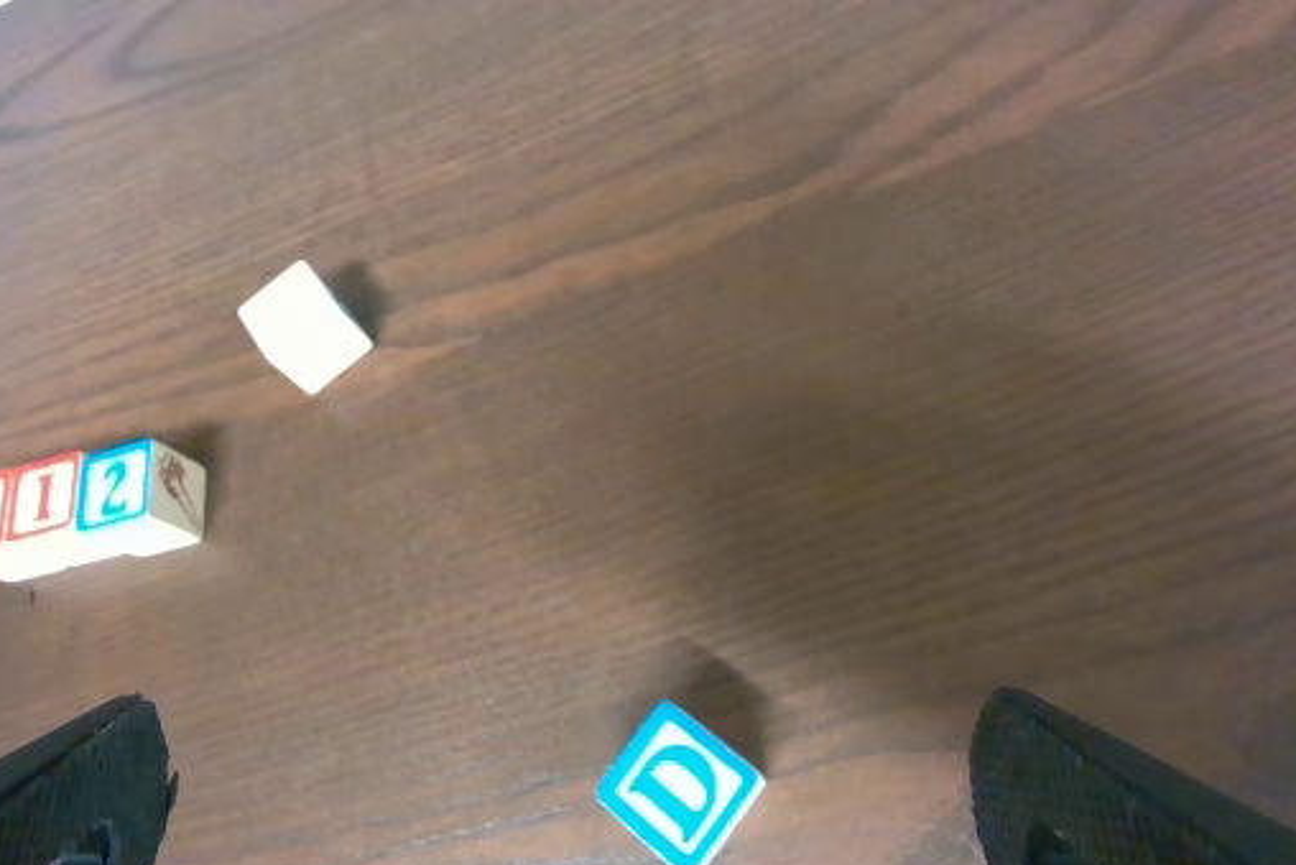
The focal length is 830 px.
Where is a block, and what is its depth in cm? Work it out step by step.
Position in the image: (679, 789)
Edge pixels: (626, 749), (730, 832)
Apparent span = sqrt((730 - 626)^2 + (832 - 749)^2) = 133 px
Real span ≈ 3.0 cm
Distance from the camera = focal length * real span / apparent span = 830 * 3.0 / 133 = 18.7 cm
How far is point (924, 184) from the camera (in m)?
0.274
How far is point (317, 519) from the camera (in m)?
0.290
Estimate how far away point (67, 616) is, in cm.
30.4
